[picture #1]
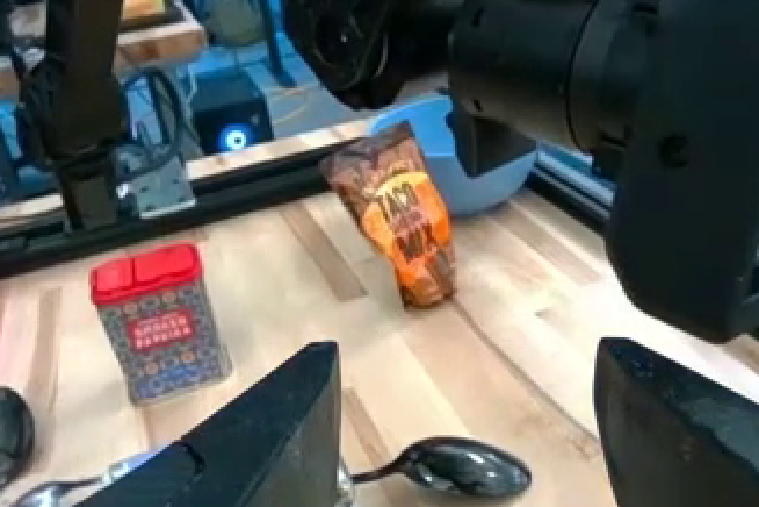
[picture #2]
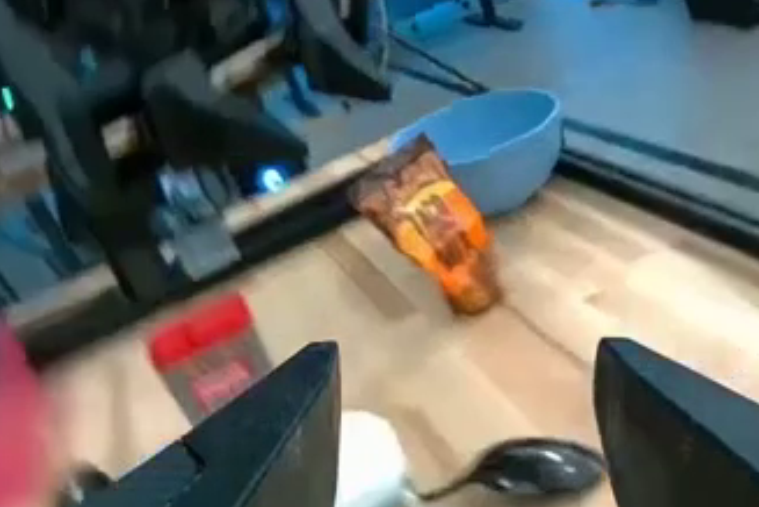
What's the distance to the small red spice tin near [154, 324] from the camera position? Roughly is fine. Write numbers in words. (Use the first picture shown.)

forty-five centimetres

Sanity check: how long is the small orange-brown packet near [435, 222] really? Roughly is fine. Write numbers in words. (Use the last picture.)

twelve centimetres

